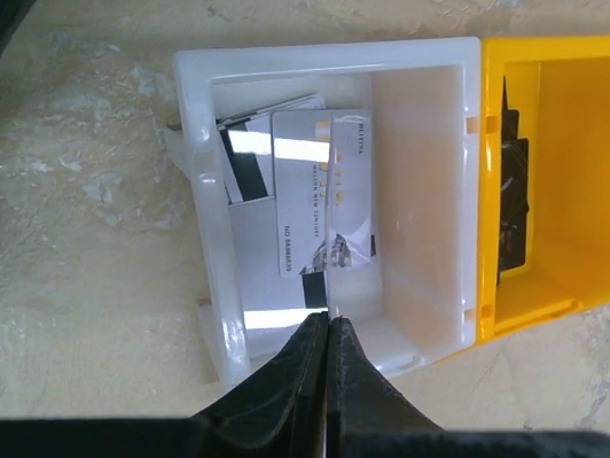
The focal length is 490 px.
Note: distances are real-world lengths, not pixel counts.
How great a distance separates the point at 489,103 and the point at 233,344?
5.62 inches

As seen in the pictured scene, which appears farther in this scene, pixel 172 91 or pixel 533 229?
pixel 533 229

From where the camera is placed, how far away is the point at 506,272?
1.051 ft

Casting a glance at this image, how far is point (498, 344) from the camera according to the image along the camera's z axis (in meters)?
0.352

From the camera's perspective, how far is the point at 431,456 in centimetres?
3.1

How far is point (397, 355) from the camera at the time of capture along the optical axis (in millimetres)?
267

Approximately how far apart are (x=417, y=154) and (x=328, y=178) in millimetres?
51

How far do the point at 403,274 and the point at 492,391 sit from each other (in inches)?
6.46

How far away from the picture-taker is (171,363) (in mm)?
267

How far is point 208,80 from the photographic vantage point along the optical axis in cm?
16.4

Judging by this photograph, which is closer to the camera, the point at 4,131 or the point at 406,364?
the point at 4,131

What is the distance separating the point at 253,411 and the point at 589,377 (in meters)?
0.425

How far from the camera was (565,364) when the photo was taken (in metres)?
0.387

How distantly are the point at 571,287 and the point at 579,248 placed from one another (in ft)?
0.092

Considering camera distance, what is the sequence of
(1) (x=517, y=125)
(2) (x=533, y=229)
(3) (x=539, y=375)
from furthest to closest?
(3) (x=539, y=375) > (2) (x=533, y=229) > (1) (x=517, y=125)

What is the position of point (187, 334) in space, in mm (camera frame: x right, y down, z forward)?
(-61, 56, 266)

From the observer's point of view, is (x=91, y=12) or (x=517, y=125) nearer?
(x=91, y=12)

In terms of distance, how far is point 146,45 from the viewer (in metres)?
0.227

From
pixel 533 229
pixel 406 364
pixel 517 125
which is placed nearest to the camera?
pixel 406 364

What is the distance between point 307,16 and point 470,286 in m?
0.153

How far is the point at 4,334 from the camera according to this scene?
0.774 ft

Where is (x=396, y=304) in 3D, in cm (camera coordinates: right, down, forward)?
(5.3, 4.4, 28.1)

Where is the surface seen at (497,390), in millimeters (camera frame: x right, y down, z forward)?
(149, 125, 364)
